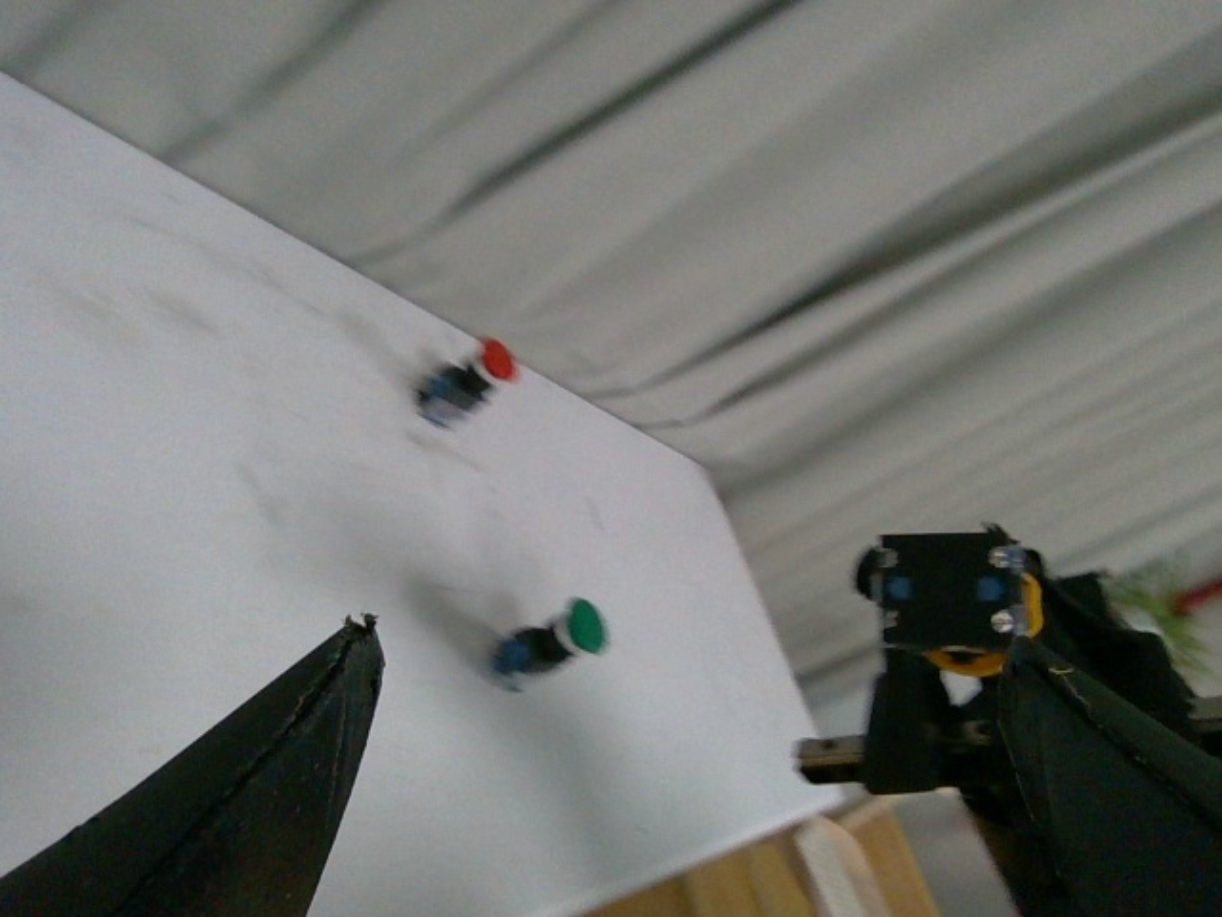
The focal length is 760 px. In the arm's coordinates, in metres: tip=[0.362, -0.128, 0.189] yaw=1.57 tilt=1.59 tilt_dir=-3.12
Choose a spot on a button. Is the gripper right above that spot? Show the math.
Button: at (583, 627)
Going straight down, the gripper lands: below the picture
Offset right in the picture ~ 0.181 m
Offset up in the picture ~ 0.297 m
Picture right, in the arm's axes = (cos(yaw), sin(yaw)) = (cos(1.57), sin(1.57)) = (0.001, 1.000)
Picture up, in the arm's axes = (-sin(yaw), cos(yaw)) = (-1.000, 0.001)
Move = offset right * picture right + offset up * picture up = 0.181 * (0.001, 1.000) + 0.297 * (-1.000, 0.001) = (-0.297, 0.181) m
Target = tip + move = (0.362, -0.128) + (-0.297, 0.181) = (0.065, 0.053) m
Length of the move = sqrt((-0.297)**2 + 0.181**2) = 0.348 m
Lined up (within 0.02 m)? 0.348 >= 0.02, so no
